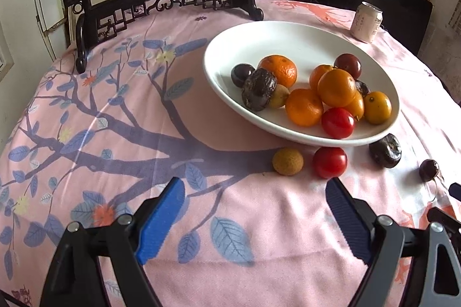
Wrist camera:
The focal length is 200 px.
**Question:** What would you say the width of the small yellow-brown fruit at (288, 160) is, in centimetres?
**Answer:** 2.6 centimetres

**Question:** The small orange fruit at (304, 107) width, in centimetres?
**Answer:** 3.6 centimetres

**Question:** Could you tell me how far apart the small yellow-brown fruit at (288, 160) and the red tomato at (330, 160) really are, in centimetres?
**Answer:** 3.7 centimetres

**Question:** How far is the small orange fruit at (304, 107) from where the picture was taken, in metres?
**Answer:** 0.179 metres

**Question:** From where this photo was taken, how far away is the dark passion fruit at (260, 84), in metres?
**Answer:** 0.181 metres

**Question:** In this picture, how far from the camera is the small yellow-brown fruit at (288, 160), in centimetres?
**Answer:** 16.2 centimetres

